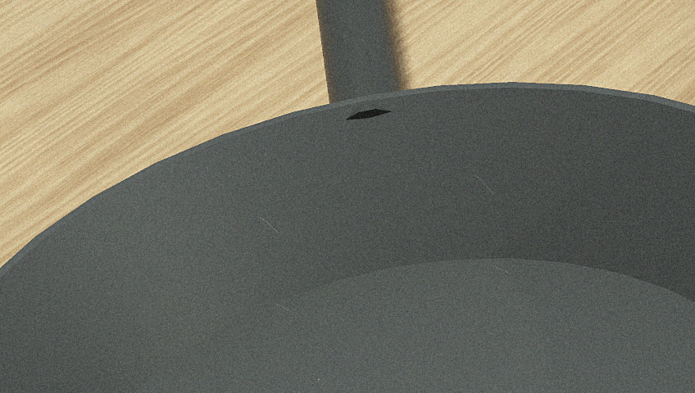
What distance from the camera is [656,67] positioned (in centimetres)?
64.6

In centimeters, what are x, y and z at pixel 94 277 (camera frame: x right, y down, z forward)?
(-6.8, 2.2, 54.3)

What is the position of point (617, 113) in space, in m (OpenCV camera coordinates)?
(0.073, -0.022, 0.548)

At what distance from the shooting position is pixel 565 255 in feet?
1.831

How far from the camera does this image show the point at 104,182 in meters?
0.645

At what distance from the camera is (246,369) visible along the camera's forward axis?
54.2 centimetres

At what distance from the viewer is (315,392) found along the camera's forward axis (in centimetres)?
52.9

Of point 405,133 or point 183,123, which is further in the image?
point 183,123

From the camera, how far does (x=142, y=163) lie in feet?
2.136

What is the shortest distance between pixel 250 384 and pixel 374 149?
7.8cm

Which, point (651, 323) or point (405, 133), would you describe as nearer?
point (651, 323)

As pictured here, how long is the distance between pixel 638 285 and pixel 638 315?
1.4cm

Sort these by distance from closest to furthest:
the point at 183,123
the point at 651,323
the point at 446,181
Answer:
the point at 651,323
the point at 446,181
the point at 183,123

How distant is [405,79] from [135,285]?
153mm

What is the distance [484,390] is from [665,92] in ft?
0.507

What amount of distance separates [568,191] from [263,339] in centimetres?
9.3

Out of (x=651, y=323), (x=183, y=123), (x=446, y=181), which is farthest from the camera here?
(x=183, y=123)

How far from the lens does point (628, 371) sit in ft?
1.686

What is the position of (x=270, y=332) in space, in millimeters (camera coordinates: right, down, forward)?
(-21, 37, 554)

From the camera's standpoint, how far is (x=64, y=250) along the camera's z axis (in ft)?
1.771

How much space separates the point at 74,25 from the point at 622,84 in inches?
8.45

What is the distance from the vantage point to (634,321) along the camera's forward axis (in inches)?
20.89

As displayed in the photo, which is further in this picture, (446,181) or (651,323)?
(446,181)
